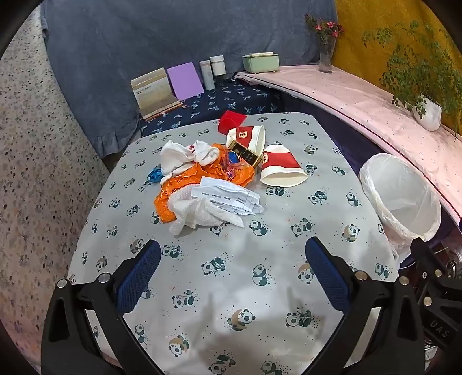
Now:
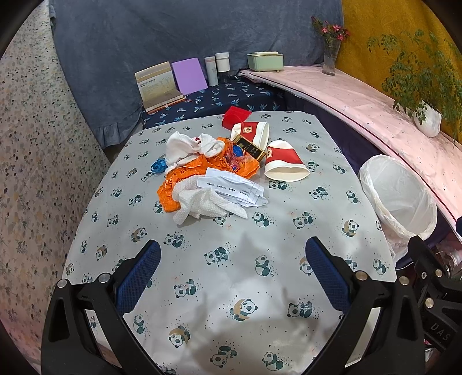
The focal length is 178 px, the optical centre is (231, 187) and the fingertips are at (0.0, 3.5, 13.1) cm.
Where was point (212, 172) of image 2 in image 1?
[207, 181]
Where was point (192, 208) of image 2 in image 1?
[187, 218]
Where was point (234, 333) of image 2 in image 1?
[232, 342]
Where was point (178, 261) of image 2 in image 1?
[175, 271]
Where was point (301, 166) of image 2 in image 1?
[298, 171]
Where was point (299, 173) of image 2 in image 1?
[296, 178]
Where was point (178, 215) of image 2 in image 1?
[174, 225]
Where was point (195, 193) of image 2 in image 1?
[190, 203]
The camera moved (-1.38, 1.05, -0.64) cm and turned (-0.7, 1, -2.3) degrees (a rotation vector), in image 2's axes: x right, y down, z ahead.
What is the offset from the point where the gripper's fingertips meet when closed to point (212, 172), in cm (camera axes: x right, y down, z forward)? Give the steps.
Same point in image 1: (207, 181)
Lens distortion: small
Without the rotation = (207, 181) rotated by (0.7, -1, 2.3) degrees = (204, 178)
Shift in x = 204 - 212 = -8 px, too small to triangulate
Depth by eye ≈ 31.5 cm
Right of the camera = (x - centre x) * depth / focal length = (212 - 231) * 31.5 / 178 = -3.4 cm
Down from the camera = (y - centre y) * depth / focal length = (172 - 187) * 31.5 / 178 = -2.7 cm
Offset = (right, down, depth) - fingertips = (-3.4, -2.7, 31.5) - (0.0, 3.5, 13.1) = (-3.4, -6.2, 18.4) cm
Between the fingers? no
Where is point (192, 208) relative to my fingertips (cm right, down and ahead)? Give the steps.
Same point in image 1: (187, 218)
Lens distortion: small
Without the rotation = (187, 218) rotated by (0.7, -1, 2.3) degrees = (183, 214)
Shift in x = 183 - 192 = -9 px, too small to triangulate
Depth by eye ≈ 28.5 cm
Right of the camera ≈ -6.5 cm
Down from the camera ≈ 3.5 cm
Offset = (right, down, depth) - fingertips = (-6.5, 3.5, 28.5) - (0.0, 3.5, 13.1) = (-6.5, 0.0, 15.4) cm
Between the fingers? no
